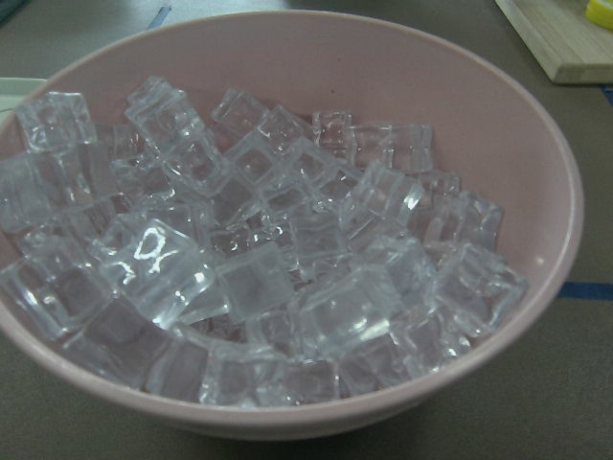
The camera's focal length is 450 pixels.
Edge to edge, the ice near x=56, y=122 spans 2.4 cm.
